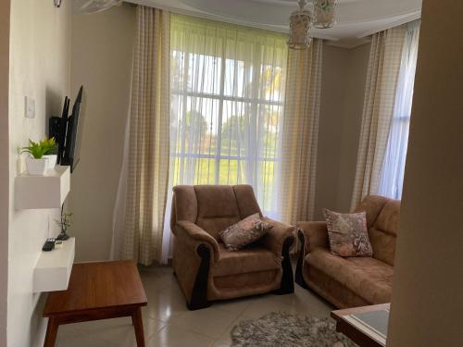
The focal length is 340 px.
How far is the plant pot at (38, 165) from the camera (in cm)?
132.3
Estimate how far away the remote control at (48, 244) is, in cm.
186.1
